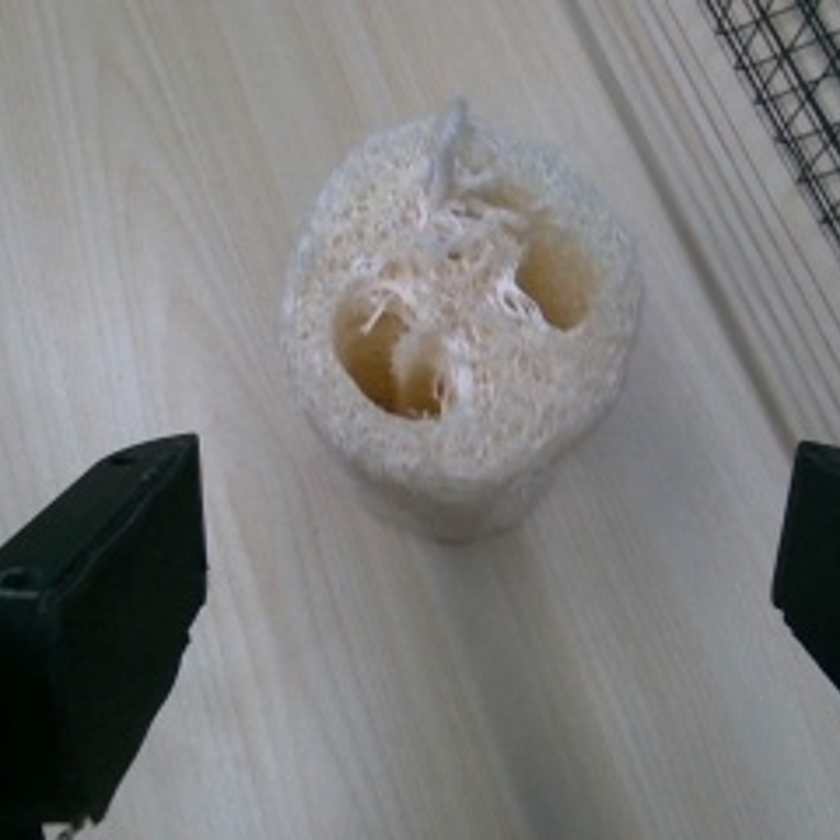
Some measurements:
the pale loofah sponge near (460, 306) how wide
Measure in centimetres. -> 5.8cm
